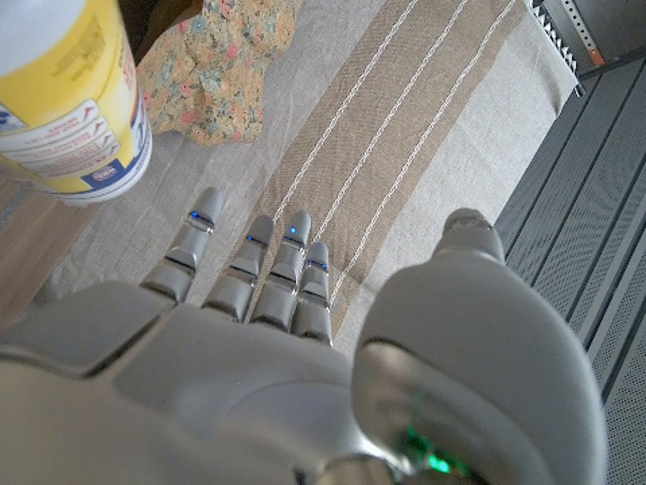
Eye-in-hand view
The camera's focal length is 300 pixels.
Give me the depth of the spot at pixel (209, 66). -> around 43.0 cm
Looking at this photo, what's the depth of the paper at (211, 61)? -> around 42.1 cm
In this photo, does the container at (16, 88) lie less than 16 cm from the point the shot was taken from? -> yes
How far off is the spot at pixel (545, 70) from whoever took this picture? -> around 93.1 cm
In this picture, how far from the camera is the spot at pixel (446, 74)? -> around 82.0 cm
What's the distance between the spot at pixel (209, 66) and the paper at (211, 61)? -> around 1.1 cm
